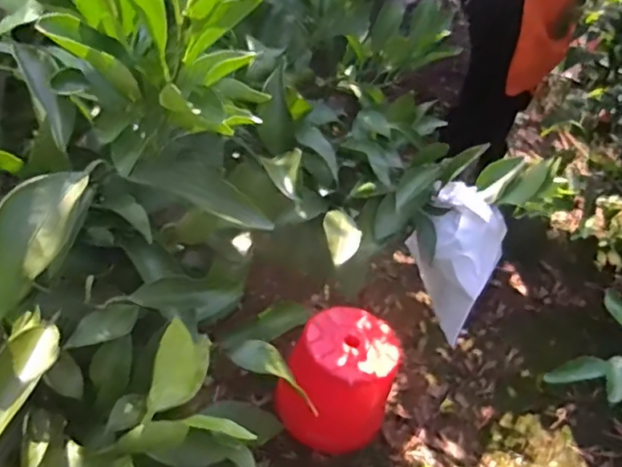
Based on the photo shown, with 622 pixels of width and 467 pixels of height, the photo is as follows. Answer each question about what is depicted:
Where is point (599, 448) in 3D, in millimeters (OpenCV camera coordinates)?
(743, 554, 1553)

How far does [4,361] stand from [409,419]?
1.471m

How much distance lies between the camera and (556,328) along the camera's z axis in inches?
70.45

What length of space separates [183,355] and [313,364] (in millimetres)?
1138

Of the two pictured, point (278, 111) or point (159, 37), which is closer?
point (159, 37)

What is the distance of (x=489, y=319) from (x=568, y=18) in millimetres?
955

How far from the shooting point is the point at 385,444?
5.130 ft

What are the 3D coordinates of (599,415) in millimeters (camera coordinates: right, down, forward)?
(762, 480, 1597)

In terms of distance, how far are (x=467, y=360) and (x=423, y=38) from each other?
1.343 metres

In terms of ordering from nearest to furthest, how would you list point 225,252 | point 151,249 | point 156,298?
point 156,298 < point 151,249 < point 225,252

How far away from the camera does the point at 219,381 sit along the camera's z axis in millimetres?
1643

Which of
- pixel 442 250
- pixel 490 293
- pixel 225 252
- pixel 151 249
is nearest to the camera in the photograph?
pixel 151 249

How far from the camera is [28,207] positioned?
0.313 m

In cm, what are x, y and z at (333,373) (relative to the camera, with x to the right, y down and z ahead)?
(5.4, 33.1, 142.7)

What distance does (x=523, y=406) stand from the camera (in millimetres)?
1653

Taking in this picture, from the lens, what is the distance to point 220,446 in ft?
1.157

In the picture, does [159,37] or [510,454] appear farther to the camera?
[510,454]

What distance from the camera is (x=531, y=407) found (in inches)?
64.90

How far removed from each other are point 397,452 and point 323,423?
0.690 ft

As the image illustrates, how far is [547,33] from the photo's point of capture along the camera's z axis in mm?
1790

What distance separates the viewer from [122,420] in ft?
1.152

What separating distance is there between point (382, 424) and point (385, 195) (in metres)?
1.205
